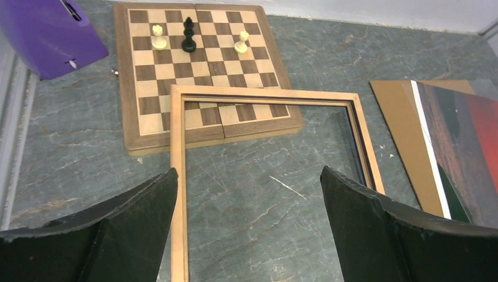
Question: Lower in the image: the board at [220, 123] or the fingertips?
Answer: In the image, the fingertips appear lower than the board at [220, 123].

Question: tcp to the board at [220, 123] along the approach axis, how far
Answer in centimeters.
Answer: That'd be 20.0 cm.

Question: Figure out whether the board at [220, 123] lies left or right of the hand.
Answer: My answer: left.

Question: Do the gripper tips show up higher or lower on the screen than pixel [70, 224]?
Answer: In the image, the gripper tips appear higher than pixel [70, 224].

